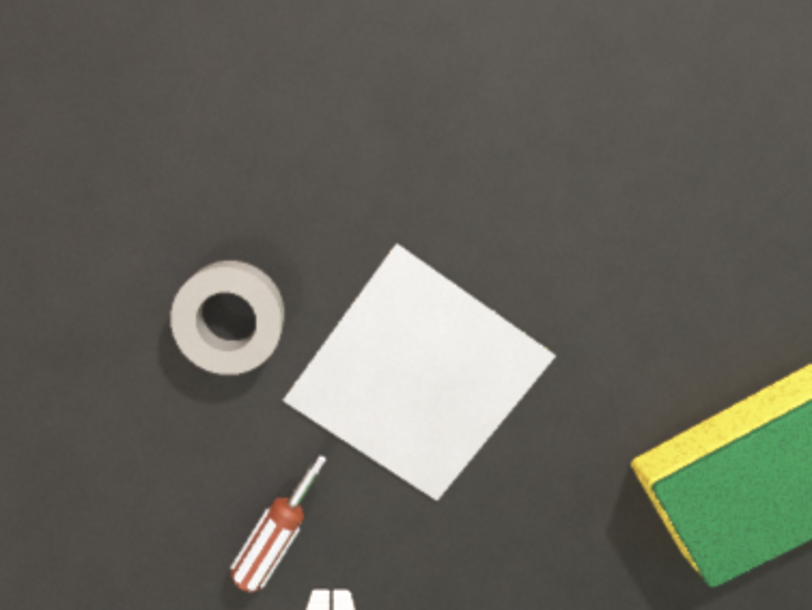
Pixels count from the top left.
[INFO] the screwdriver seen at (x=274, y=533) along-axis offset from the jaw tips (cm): 24
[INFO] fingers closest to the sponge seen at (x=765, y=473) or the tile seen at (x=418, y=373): tile
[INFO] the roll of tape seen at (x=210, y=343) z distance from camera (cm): 38
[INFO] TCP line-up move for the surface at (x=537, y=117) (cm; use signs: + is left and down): [-10, -9]
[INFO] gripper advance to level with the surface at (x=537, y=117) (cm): 26
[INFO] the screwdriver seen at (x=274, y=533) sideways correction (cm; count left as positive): 3
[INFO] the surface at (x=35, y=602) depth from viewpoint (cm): 44
